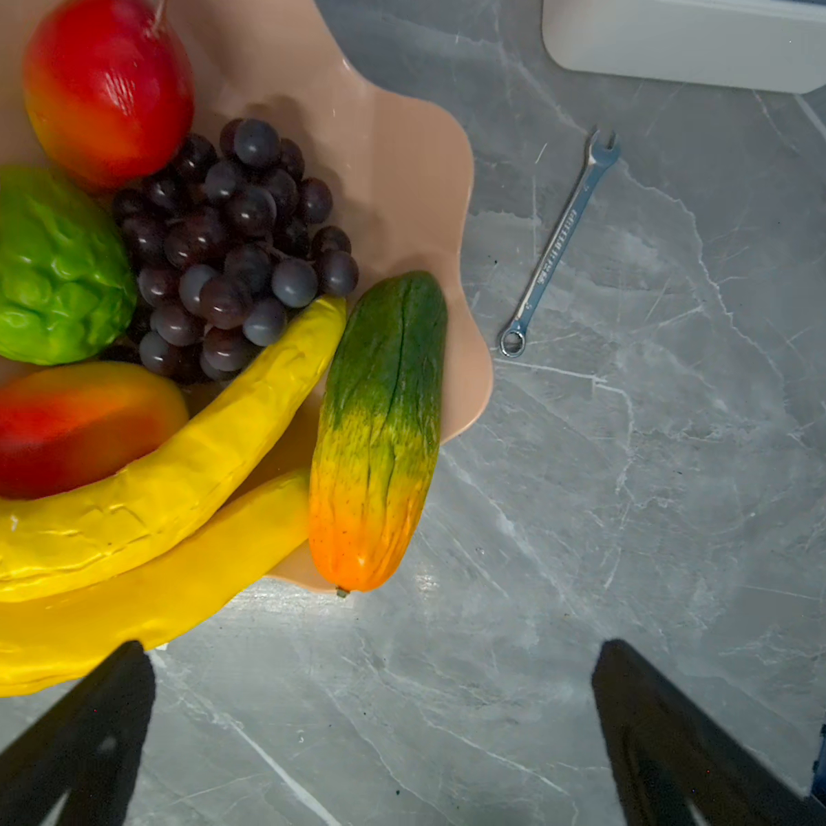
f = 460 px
the oblong green-to-orange toy fruit @ (379, 422) measured width: 48 millimetres.
distance between the oblong green-to-orange toy fruit @ (379, 422) and the green lime @ (49, 305): 124 millimetres.
camera-to-bowl @ (384, 144) distance: 203 millimetres.
depth reading for the oblong green-to-orange toy fruit @ (379, 422): 174 millimetres.
